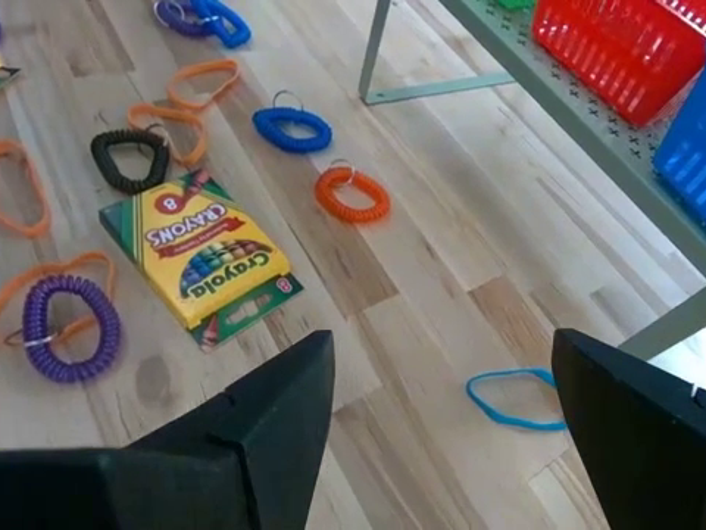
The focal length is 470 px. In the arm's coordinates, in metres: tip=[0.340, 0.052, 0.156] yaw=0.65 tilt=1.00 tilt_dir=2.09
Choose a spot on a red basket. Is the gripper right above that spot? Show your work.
Red basket: at (628, 43)
Going straight down, the gripper lands at: (361, 491)
Error right in the picture ≈ 0.103 m
Error up in the picture ≈ 0.178 m
Picture right, in the arm's axes = (cos(yaw), sin(yaw)) = (cos(0.65), sin(0.65)) = (0.796, 0.605)
Picture up, in the arm's axes = (-sin(yaw), cos(yaw)) = (-0.605, 0.796)
Move = error right × picture right + error up × picture up = 0.103 × (0.796, 0.605) + 0.178 × (-0.605, 0.796) = (-0.026, 0.204) m
Target = tip + move = (0.340, 0.052) + (-0.026, 0.204) = (0.314, 0.256) m
Length of the move = √((-0.026)² + 0.204²) = 0.206 m
Lined up (within 0.02 m)? 0.206 ≥ 0.02, so no
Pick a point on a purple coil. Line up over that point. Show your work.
Purple coil: at (66, 373)
Going straight down, the gripper lands at: (361, 491)
Error right in the picture ≈ -0.155 m
Error up in the picture ≈ 0.045 m
Picture right, in the arm's axes = (cos(yaw), sin(yaw)) = (cos(0.65), sin(0.65)) = (0.796, 0.605)
Picture up, in the arm's axes = (-sin(yaw), cos(yaw)) = (-0.605, 0.796)
Move = error right × picture right + error up × picture up = -0.155 × (0.796, 0.605) + 0.045 × (-0.605, 0.796) = (-0.151, -0.058) m
Target = tip + move = (0.340, 0.052) + (-0.151, -0.058) = (0.189, -0.006) m
Length of the move = √((-0.151)² + (-0.058)²) = 0.162 m
Lined up before the move (within 0.02 m)? 0.162 ≥ 0.02, so no
